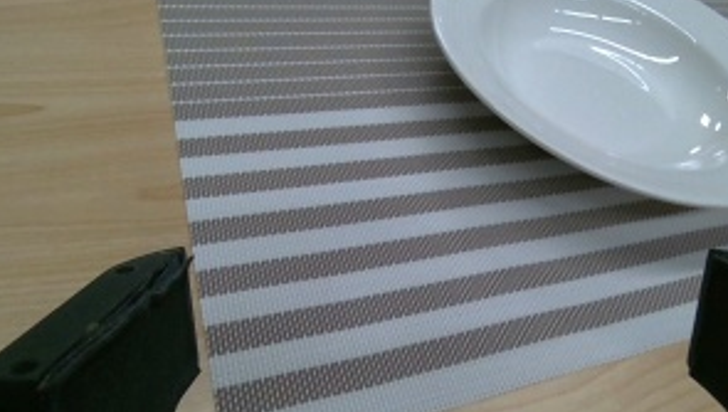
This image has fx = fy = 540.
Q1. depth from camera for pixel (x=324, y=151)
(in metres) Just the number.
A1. 0.240

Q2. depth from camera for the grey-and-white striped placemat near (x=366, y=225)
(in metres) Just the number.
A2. 0.218

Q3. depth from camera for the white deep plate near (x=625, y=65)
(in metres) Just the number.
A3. 0.322

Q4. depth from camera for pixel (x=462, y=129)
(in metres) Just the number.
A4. 0.268

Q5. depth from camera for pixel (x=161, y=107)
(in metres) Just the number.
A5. 0.239

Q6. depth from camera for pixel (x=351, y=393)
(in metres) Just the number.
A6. 0.173

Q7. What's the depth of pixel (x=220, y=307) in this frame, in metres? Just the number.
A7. 0.184

